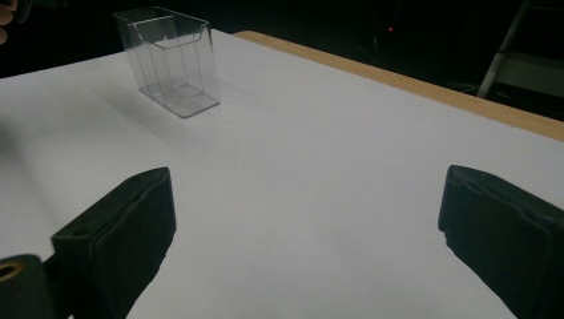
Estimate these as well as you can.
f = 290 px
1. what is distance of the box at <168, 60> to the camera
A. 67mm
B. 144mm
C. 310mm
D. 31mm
C
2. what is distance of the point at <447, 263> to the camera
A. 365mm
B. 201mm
B
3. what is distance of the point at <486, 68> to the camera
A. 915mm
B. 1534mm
B
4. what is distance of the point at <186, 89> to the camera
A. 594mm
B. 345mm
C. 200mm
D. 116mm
B
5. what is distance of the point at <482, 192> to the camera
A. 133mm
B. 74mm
B
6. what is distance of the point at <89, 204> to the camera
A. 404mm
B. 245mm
B
